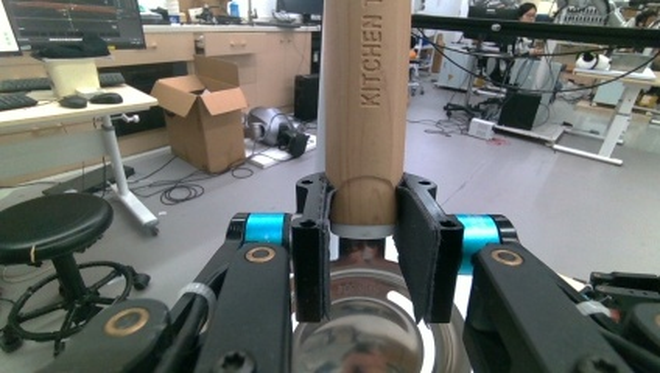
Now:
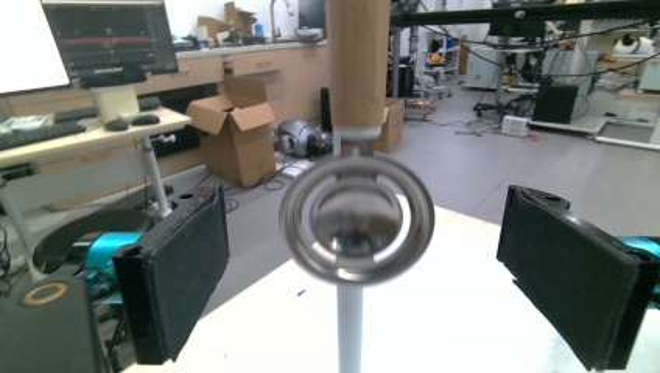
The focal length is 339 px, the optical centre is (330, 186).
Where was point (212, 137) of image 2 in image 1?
[179, 119]
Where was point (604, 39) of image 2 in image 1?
[568, 52]
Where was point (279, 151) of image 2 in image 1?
[249, 138]
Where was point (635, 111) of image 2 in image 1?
[589, 122]
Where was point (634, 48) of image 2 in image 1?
[593, 65]
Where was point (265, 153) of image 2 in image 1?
[235, 139]
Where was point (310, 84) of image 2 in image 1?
[285, 71]
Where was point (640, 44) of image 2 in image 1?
[598, 61]
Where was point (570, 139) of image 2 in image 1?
[530, 145]
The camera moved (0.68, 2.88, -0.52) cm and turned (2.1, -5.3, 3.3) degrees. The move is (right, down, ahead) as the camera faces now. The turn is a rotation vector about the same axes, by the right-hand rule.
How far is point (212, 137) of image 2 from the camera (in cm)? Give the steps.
Match in image 1: (179, 119)
Lens distortion: small
Without the rotation = (179, 119) rotated by (-2.1, 5.3, -3.3) degrees = (213, 142)
Parallax in y = 142 - 137 = 5 px, too small to triangulate
Depth ≈ 224.5 cm
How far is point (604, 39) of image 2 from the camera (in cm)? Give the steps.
Match in image 1: (568, 52)
Lens distortion: small
Without the rotation = (568, 52) rotated by (-2.1, 5.3, -3.3) degrees = (605, 42)
Parallax in y = 42 - 39 = 3 px, too small to triangulate
Depth ≈ 303.6 cm
